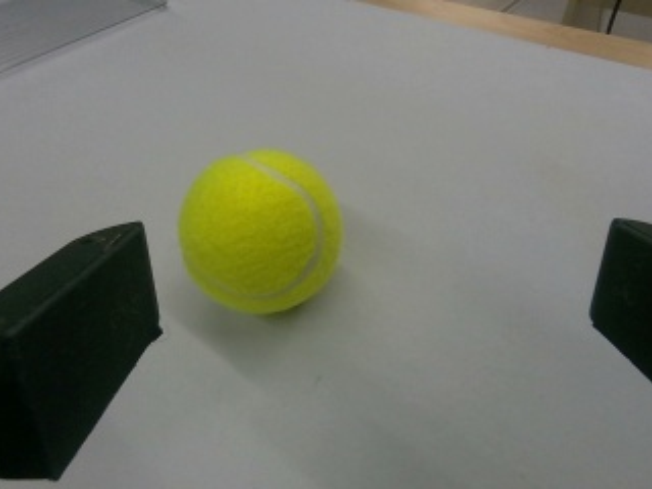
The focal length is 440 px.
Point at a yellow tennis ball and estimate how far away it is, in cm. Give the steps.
Position in the image: (259, 229)
Edges: (178, 231), (341, 231)
Size in pixels = 341 - 178 = 163 px
True size ≈ 6.1 cm
Distance from the camera = focal length · true size / size in pixels = 440 · 6.1 / 163 = 16.5 cm
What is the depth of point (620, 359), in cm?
17.2
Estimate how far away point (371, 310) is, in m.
0.20
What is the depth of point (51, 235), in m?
0.24
